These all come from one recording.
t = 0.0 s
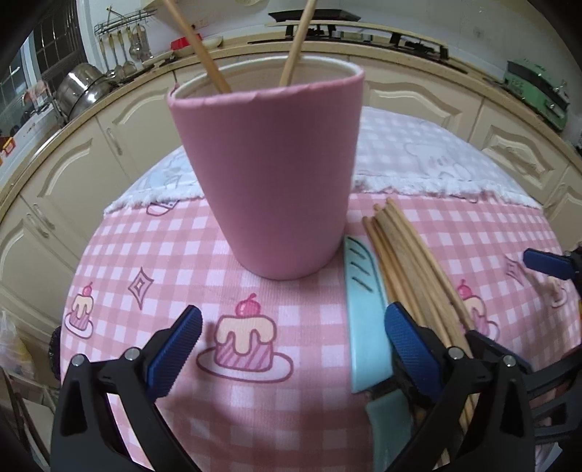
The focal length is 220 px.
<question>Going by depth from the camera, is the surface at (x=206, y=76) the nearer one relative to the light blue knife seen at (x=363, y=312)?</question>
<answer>Yes</answer>
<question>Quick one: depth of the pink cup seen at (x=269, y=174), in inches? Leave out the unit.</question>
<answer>2.9</answer>
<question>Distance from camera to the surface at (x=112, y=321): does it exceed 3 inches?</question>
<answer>Yes</answer>
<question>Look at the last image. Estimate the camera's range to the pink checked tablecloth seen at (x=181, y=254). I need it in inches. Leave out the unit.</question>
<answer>6.1</answer>
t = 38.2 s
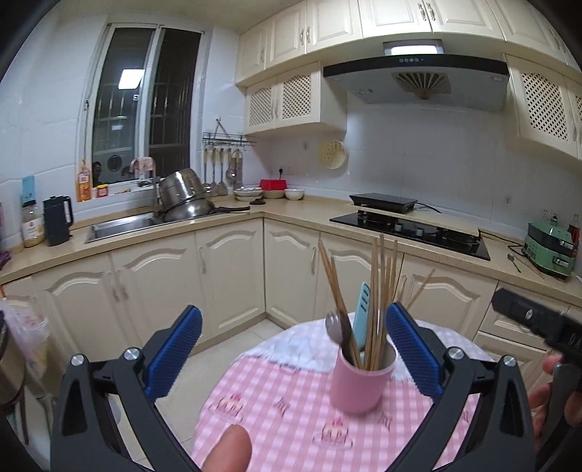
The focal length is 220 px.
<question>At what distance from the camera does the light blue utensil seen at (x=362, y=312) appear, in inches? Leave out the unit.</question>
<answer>11.7</answer>
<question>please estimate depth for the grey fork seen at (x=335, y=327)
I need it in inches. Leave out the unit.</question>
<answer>10.9</answer>
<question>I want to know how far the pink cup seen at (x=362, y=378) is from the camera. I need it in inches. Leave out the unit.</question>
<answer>8.9</answer>
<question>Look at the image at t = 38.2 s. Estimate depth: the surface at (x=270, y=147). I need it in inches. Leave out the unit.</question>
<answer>75.8</answer>
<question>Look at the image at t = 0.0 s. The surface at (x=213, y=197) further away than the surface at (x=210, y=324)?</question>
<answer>No</answer>
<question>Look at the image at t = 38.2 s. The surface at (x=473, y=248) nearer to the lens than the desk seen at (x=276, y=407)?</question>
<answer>No</answer>
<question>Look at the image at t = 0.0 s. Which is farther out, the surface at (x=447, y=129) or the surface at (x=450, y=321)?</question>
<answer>surface at (x=447, y=129)</answer>
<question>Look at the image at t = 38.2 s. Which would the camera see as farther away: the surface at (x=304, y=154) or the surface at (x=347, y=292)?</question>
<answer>surface at (x=304, y=154)</answer>
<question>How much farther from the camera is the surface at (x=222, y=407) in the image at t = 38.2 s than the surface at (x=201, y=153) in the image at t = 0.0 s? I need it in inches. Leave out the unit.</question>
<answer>7.7</answer>
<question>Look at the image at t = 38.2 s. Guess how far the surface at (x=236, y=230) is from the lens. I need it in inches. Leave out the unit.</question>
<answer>47.6</answer>
